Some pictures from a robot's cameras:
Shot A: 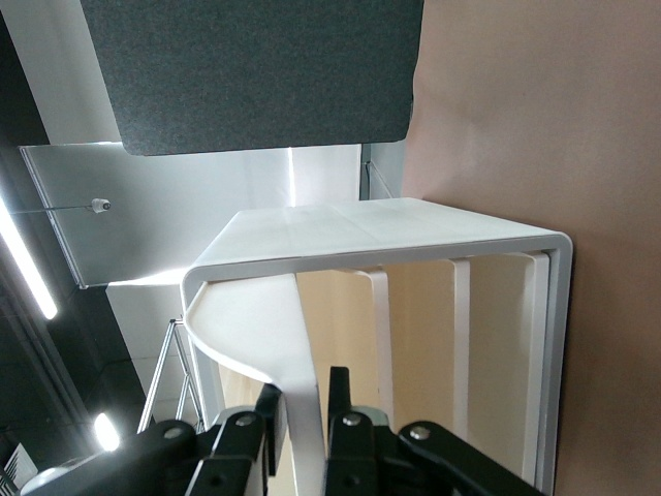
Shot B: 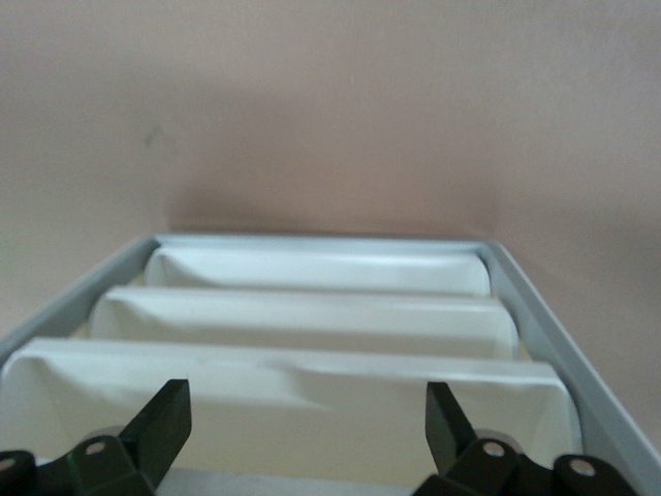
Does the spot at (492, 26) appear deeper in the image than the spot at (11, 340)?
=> Yes
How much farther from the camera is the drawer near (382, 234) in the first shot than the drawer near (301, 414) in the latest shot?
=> 15.6 cm
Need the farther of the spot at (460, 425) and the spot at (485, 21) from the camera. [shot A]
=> The spot at (485, 21)
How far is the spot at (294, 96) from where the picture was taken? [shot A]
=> About 255.8 cm
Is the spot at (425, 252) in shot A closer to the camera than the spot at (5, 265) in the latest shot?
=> Yes
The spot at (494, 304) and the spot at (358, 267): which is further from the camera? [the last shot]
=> The spot at (358, 267)
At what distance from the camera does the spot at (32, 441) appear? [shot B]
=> About 19.6 cm
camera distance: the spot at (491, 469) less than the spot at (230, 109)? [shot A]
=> Yes
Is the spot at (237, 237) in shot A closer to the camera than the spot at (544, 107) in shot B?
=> No
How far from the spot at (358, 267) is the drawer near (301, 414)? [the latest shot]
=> About 13.6 cm
